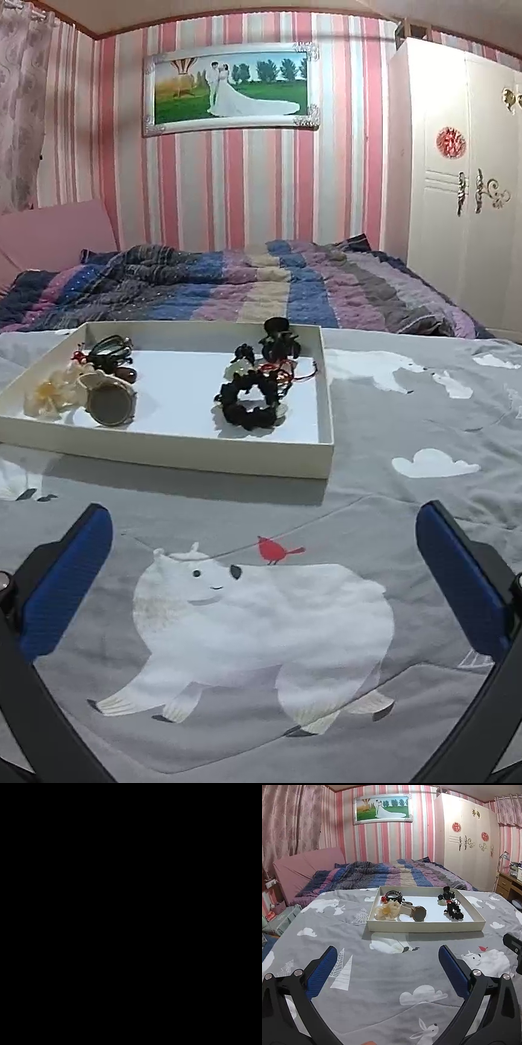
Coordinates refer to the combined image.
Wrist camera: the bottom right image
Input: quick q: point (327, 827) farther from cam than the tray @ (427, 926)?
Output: yes
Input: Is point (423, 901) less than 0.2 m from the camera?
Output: no
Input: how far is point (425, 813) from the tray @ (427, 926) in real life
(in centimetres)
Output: approx. 301.6 cm
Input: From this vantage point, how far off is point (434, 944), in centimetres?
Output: approx. 26.8 cm
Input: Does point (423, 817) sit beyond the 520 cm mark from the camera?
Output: no
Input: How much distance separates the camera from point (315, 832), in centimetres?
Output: approx. 146.3 cm
